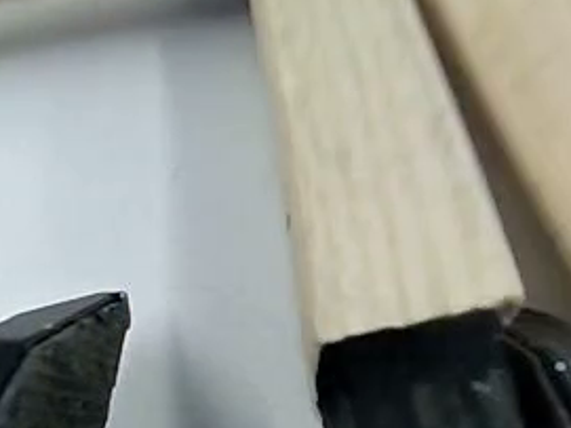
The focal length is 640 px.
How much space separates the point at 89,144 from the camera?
139 millimetres

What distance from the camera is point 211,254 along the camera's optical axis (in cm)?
12.1

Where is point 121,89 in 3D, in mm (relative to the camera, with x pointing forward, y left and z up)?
(146, 36, 27)

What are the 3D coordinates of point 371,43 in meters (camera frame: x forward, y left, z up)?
(0.089, -0.012, 0.023)

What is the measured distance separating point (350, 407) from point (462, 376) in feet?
0.037

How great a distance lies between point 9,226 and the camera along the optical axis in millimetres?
129

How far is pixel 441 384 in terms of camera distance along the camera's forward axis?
6.0 centimetres

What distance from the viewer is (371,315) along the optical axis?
0.211 feet

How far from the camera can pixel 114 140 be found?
0.139 metres

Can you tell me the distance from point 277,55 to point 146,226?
4.9 centimetres

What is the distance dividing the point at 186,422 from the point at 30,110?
8.1 cm

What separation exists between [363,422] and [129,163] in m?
0.091

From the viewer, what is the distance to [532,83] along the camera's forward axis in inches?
3.68

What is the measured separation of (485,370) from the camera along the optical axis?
61mm

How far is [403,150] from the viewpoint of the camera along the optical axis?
76 mm

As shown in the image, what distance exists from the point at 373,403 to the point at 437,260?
0.67 inches

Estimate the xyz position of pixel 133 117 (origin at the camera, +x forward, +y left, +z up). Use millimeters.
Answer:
(142, 33, 21)
